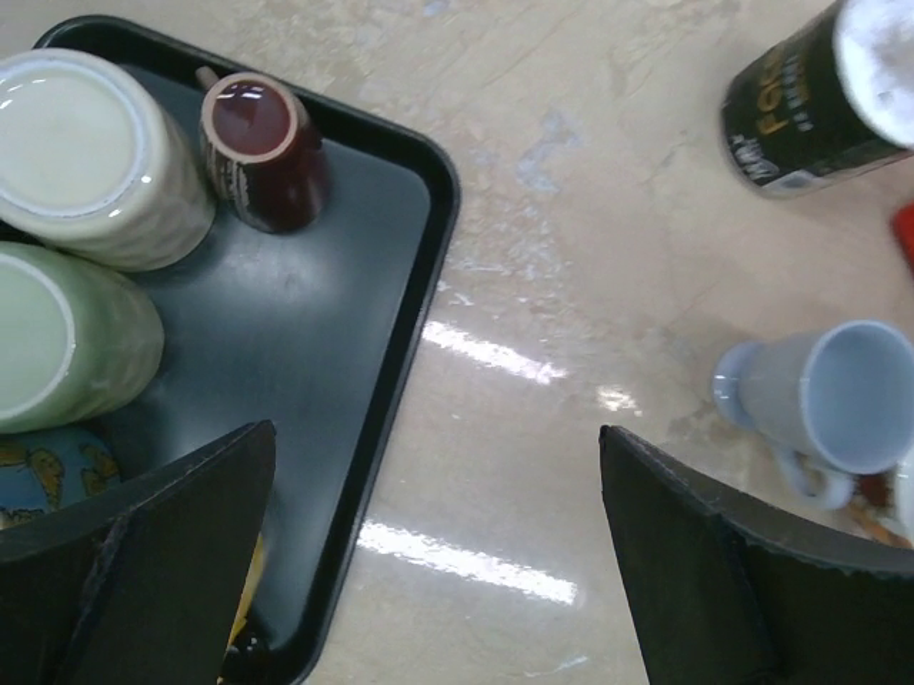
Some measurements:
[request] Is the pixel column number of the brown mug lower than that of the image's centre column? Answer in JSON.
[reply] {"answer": "yes"}
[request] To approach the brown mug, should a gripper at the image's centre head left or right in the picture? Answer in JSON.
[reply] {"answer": "left"}
